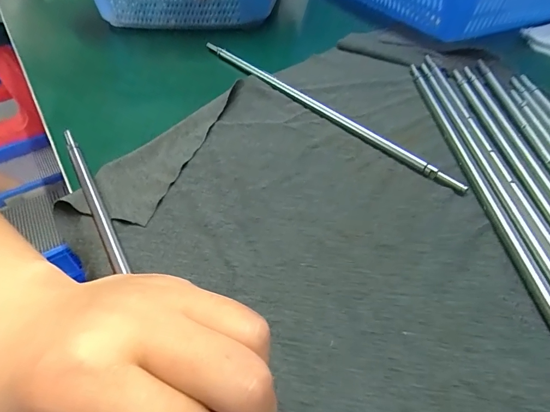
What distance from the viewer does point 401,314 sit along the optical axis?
6.43 inches

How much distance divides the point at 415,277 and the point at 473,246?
3.8cm

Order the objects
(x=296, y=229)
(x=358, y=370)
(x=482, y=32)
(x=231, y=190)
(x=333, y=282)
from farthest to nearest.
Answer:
1. (x=482, y=32)
2. (x=231, y=190)
3. (x=296, y=229)
4. (x=333, y=282)
5. (x=358, y=370)

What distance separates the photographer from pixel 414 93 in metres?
0.298

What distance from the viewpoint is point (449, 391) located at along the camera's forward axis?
5.53 inches

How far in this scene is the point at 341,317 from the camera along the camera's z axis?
0.164 m

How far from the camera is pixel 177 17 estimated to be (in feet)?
1.258

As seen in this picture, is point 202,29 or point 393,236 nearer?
point 393,236

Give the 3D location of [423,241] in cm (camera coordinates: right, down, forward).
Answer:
(7.9, 1.9, 19.2)

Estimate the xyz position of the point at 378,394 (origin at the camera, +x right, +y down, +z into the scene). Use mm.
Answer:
(41, 74, 141)

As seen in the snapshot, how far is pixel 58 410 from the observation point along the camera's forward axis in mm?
92

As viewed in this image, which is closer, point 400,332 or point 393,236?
point 400,332

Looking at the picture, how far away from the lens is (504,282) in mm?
171

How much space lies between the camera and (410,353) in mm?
151

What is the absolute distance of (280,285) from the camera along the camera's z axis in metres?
0.176

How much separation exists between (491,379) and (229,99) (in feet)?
0.818

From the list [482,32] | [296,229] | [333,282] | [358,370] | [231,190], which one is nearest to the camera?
[358,370]

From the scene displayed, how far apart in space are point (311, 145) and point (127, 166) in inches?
4.92

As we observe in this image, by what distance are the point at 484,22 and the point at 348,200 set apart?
10.82 inches

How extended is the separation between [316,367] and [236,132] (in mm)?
175

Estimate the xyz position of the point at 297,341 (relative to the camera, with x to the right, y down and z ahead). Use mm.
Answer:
(10, 59, 156)

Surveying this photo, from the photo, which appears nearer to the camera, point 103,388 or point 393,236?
point 103,388

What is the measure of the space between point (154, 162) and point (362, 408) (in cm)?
18.6
